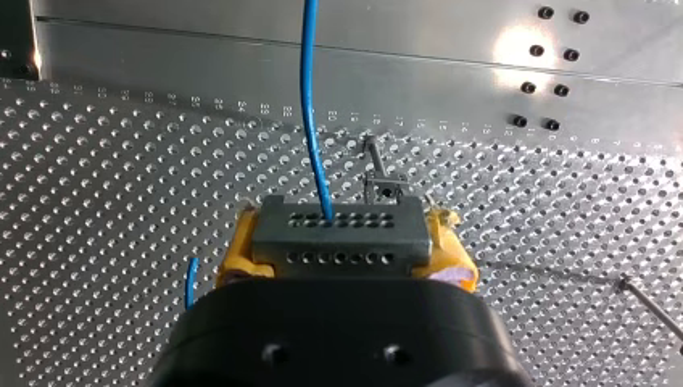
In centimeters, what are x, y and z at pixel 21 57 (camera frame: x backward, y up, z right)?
(-42.9, 13.2, -28.4)

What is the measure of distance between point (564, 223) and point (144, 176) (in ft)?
1.369

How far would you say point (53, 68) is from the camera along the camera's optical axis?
1.425 ft

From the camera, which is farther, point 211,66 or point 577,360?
point 577,360

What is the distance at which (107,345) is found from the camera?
54.3 cm

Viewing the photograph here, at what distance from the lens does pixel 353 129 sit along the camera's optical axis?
453 millimetres

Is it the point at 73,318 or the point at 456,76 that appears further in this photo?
the point at 73,318

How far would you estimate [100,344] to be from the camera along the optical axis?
1.783ft

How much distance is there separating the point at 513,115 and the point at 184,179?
31.7 centimetres

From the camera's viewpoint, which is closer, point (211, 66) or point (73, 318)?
point (211, 66)

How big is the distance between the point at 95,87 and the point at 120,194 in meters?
0.102

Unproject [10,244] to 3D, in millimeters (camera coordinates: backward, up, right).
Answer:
(-498, -38, -341)

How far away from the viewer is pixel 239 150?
1.512ft

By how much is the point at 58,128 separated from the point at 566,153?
0.476 m

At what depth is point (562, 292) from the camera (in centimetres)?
51.7

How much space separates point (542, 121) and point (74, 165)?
1.452 feet

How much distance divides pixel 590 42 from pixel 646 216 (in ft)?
0.608

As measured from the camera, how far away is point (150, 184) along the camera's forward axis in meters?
0.474

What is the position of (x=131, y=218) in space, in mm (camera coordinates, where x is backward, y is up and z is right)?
(-487, -11, -212)

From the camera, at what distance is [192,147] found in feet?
1.509

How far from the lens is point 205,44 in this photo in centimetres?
42.7
